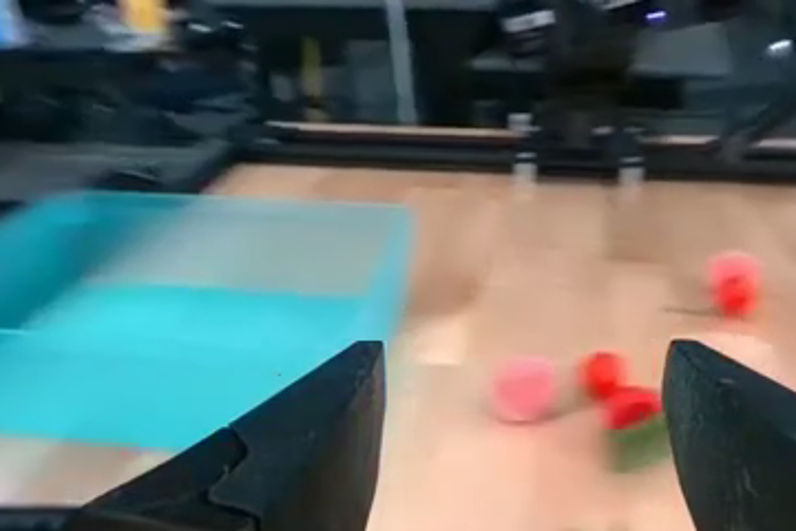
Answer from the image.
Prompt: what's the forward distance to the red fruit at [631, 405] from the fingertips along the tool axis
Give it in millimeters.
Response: ~200 millimeters

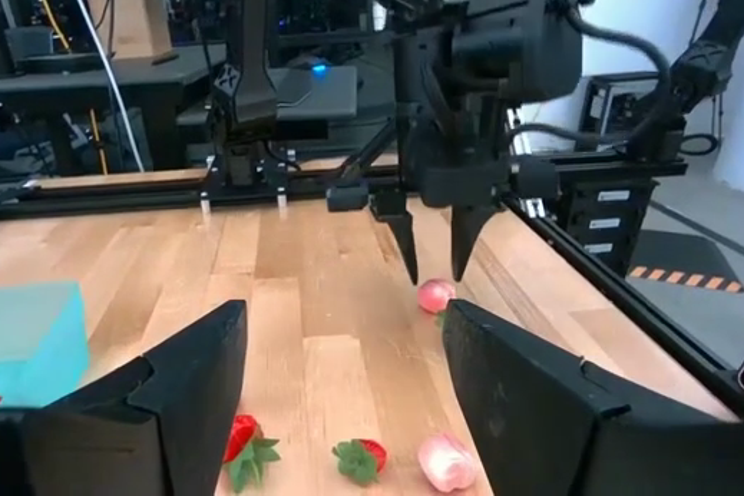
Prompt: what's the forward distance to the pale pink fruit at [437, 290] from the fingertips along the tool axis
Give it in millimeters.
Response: ~273 millimeters

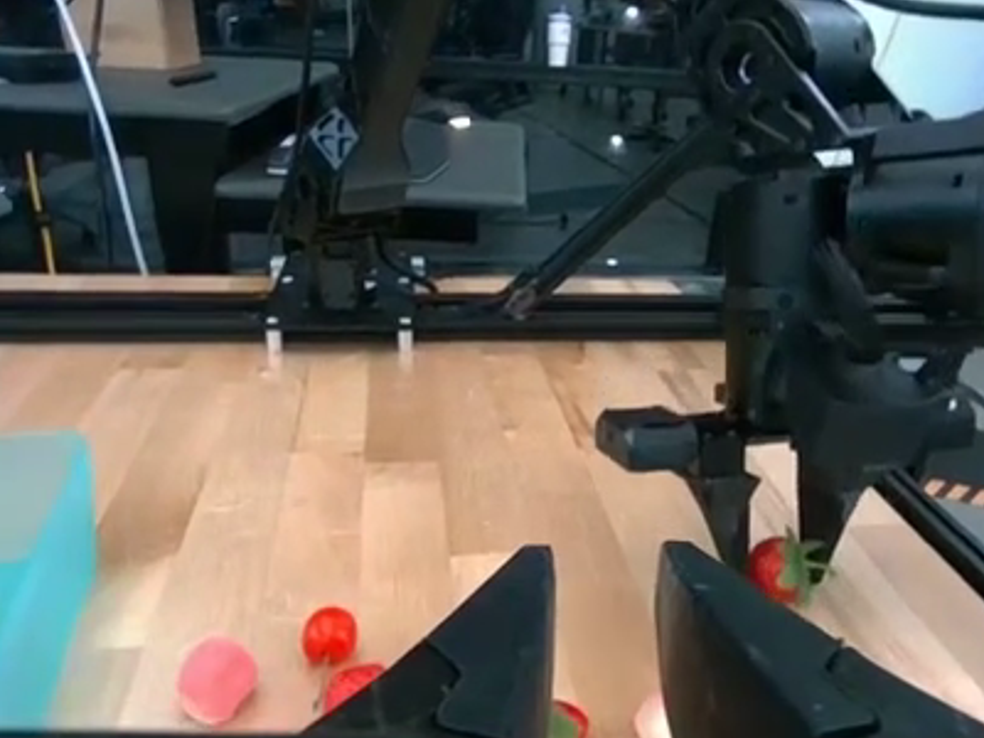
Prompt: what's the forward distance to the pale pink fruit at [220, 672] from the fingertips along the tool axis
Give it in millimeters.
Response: ~168 millimeters

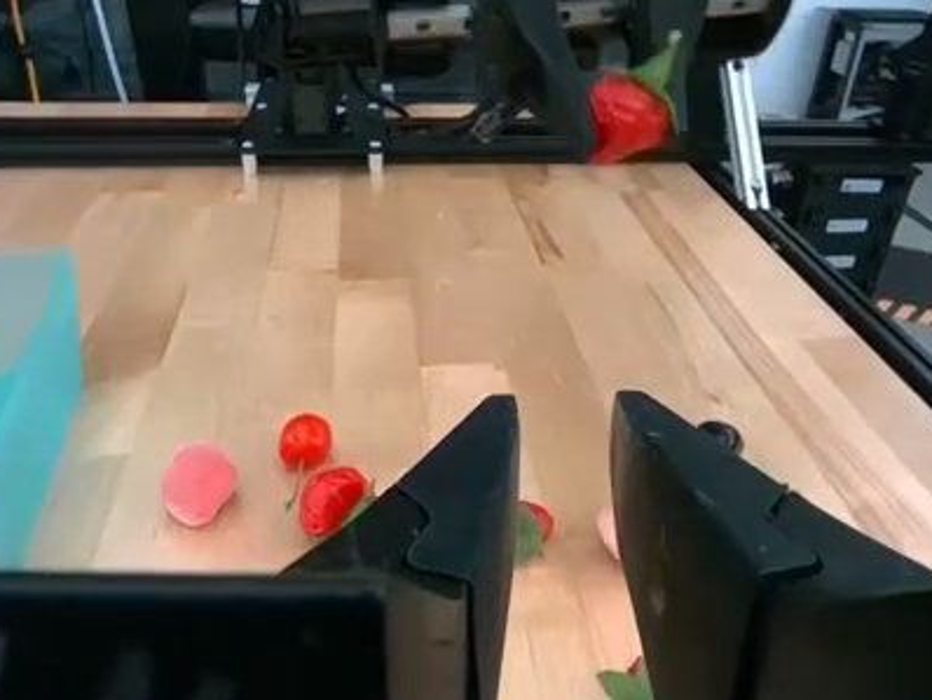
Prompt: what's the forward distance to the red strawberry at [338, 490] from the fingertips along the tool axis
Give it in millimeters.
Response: ~163 millimeters

